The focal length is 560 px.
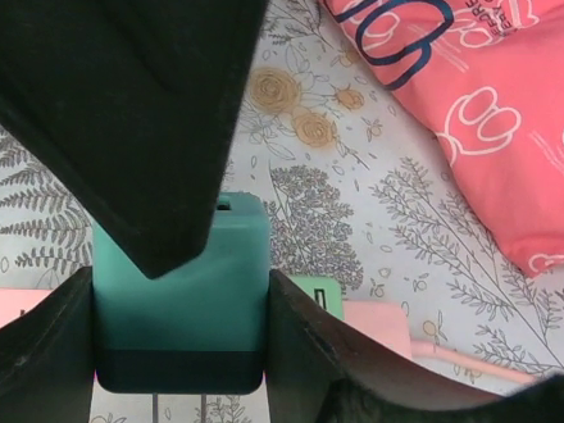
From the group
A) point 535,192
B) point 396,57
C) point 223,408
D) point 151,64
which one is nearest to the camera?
point 151,64

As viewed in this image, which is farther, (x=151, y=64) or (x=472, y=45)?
(x=472, y=45)

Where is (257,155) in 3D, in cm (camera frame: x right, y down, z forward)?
(-1.8, -3.7, 36.9)

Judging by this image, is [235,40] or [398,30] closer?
[235,40]

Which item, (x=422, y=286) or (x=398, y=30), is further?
(x=398, y=30)

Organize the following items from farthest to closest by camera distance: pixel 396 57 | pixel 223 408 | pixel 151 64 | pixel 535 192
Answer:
pixel 396 57, pixel 535 192, pixel 223 408, pixel 151 64

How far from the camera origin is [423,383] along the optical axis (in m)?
0.078

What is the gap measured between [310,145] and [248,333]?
0.872ft

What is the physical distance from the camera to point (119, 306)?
0.395ft

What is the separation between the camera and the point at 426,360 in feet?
1.116

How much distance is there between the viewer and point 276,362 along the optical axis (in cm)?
12.2

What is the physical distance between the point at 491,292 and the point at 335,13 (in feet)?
0.703

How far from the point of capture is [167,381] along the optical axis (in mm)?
128

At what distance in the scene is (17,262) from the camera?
30.0 centimetres

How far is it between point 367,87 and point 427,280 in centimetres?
14.4

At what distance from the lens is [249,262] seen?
12.3 centimetres

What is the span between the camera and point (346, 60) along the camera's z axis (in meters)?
0.420

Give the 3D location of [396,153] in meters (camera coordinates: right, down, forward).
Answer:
(0.075, -0.040, 0.397)

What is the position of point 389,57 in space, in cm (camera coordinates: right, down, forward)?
(6.9, -10.3, 38.9)

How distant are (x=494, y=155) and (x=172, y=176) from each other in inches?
12.17

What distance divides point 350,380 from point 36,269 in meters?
0.271

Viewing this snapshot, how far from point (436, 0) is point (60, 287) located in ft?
1.137

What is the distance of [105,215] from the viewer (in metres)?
0.091
